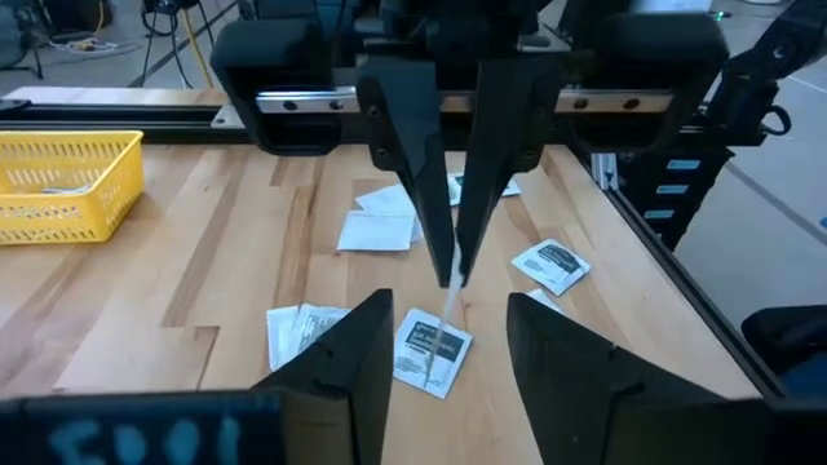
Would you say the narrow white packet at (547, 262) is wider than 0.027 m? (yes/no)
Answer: yes
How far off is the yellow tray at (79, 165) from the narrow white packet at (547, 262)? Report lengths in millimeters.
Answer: about 453 mm
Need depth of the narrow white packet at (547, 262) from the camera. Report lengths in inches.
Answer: about 14 in
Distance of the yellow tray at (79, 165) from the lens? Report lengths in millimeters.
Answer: about 405 mm
